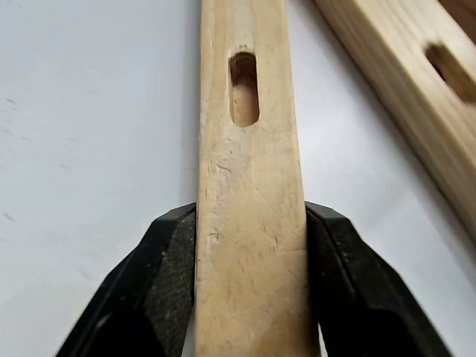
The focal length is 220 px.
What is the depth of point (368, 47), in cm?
11.6
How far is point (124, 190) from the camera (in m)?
0.106
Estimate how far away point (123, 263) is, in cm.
6.1
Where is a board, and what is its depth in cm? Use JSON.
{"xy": [251, 303], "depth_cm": 7.3}
